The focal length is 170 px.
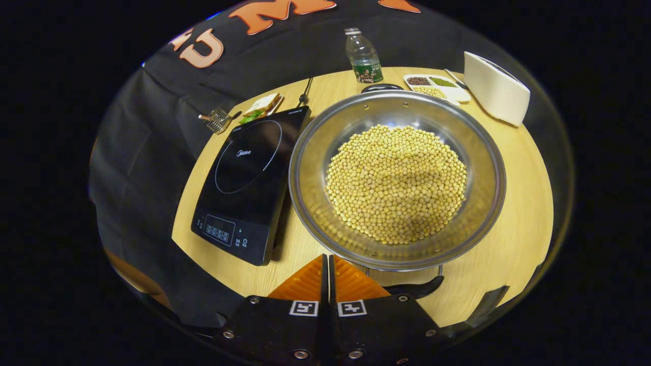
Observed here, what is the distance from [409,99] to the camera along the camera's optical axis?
189 millimetres

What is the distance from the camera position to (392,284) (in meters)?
0.154

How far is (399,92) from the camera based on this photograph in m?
0.187

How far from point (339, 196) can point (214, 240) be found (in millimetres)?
229

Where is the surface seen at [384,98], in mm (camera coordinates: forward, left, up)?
(202, -89, 153)

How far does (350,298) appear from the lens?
0.072 metres

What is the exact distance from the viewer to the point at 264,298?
0.062 meters

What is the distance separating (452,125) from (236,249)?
0.380m

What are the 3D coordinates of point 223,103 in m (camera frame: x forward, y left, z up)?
(0.654, 0.573, 0.526)

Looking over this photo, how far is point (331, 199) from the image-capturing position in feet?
0.737

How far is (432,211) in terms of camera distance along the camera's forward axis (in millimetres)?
169

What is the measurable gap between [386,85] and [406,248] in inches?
11.09

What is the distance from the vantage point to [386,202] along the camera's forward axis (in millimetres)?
197

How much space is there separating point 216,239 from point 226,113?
21.35 inches

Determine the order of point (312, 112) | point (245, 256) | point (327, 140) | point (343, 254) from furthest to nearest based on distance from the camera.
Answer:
point (312, 112) > point (327, 140) > point (245, 256) > point (343, 254)

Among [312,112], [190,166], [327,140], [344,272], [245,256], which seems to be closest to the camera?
[344,272]

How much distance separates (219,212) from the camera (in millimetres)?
242

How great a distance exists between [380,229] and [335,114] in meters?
0.195

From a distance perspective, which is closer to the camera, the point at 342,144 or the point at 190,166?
the point at 342,144

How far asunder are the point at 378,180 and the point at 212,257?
0.383 metres

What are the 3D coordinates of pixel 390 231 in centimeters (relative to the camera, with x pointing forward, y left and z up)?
(17.9, -7.7, -6.1)

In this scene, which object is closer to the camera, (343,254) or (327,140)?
(343,254)

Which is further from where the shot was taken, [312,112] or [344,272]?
[312,112]
